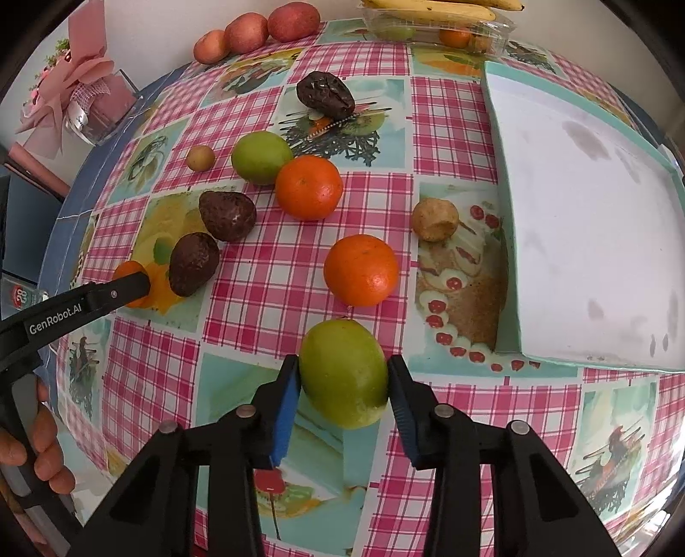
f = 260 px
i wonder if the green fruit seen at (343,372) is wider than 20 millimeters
yes
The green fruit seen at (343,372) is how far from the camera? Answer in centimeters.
It's about 9.6 centimeters away.
